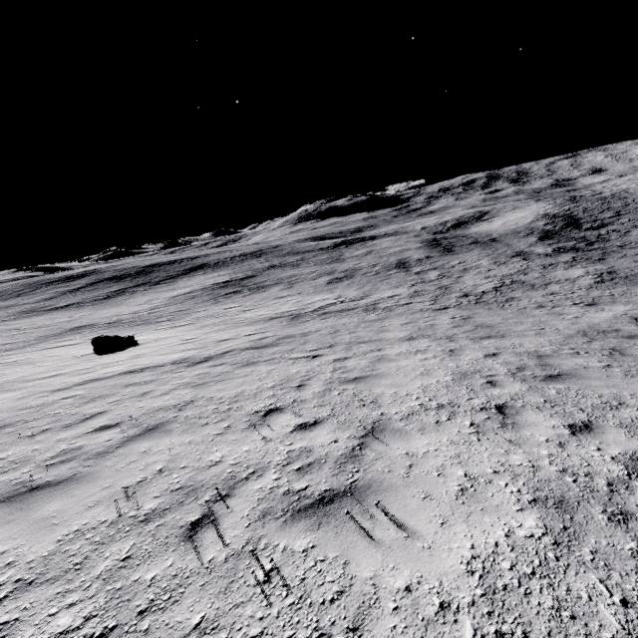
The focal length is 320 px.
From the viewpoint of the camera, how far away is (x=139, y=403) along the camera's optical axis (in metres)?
7.55

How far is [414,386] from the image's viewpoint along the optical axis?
22.2 feet

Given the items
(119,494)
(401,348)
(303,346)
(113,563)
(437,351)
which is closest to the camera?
(113,563)

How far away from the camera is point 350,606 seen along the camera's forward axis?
2402 millimetres

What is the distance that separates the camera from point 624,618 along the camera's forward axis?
213cm

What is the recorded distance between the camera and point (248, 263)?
58.2 metres

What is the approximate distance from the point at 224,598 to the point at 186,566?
57 cm

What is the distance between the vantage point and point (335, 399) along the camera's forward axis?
257 inches

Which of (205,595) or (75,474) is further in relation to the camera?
(75,474)

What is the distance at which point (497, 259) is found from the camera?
101 ft

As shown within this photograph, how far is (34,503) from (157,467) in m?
1.43

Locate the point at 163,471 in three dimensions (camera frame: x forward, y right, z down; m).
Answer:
(4.57, -2.22, 2.18)

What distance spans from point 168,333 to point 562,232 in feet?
152

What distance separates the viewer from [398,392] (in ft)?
21.5

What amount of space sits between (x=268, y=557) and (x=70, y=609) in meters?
1.64

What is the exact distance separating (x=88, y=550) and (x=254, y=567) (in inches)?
72.5

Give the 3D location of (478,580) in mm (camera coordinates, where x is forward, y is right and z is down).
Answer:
(2486, 1239, 2040)

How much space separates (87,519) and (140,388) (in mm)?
5516

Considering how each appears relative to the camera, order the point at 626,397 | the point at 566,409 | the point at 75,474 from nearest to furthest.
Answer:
the point at 75,474, the point at 566,409, the point at 626,397

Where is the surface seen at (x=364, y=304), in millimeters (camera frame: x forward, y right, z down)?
(21125, 3004, -957)

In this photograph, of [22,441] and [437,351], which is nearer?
[22,441]

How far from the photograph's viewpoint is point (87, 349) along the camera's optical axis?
56.1 feet

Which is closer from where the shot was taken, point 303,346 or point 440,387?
point 440,387
